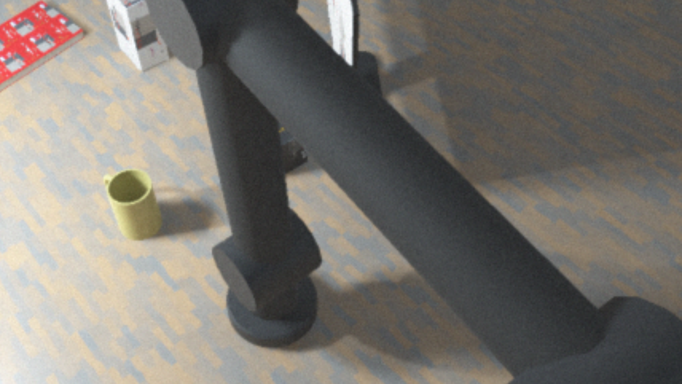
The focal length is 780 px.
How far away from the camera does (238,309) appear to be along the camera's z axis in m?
1.180

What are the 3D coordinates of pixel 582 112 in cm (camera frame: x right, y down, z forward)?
(43.3, -14.5, 148.1)

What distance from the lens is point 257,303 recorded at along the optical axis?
3.469 ft

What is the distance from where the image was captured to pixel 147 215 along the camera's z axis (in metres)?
1.256

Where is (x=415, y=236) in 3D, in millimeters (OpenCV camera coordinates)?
(58, 36, 635)

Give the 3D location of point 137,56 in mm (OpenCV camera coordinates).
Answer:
(-402, -268, 1506)

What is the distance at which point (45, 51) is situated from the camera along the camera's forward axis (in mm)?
1554

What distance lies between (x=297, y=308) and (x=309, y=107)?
567 millimetres

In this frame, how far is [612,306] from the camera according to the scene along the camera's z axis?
0.623m

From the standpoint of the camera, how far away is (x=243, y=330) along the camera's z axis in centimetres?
116.2

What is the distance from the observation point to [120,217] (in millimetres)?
1248

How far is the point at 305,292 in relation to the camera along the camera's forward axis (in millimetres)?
1201

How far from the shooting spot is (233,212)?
979mm

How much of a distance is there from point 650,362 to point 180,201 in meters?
0.923
